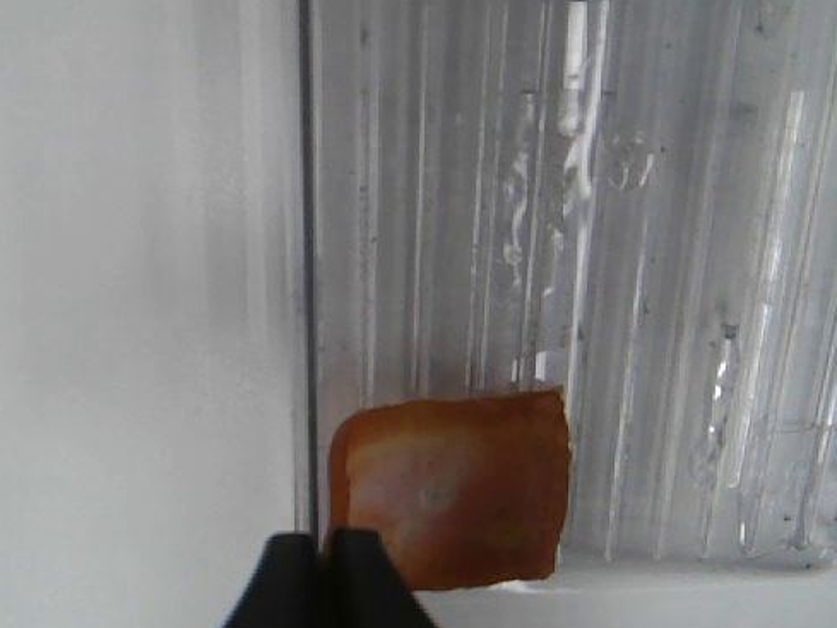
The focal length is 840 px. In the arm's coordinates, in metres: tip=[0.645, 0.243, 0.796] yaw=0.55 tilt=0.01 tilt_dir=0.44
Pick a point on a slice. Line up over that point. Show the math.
Slice: at (461, 483)
Going straight down, the gripper lands at: (308, 412)
Gap right in the picture ≈ 0.033 m
Gap up in the picture ≈ -0.013 m
Picture right, in the arm's axes = (cos(yaw), sin(yaw)) = (cos(0.55), sin(0.55)) = (0.853, 0.523)
Picture up, in the arm's axes = (-sin(yaw), cos(yaw)) = (-0.523, 0.853)
Move = gap right × picture right + gap up × picture up = 0.033 × (0.853, 0.523) + (-0.013) × (-0.523, 0.853) = (0.035, 0.006) m
Goal = tip + move = (0.645, 0.243) + (0.035, 0.006) = (0.680, 0.249) m
Length of the move = √(0.035² + 0.006²) = 0.036 m
Lined up before the move (within 0.02 m)? 0.036 ≥ 0.02, so no
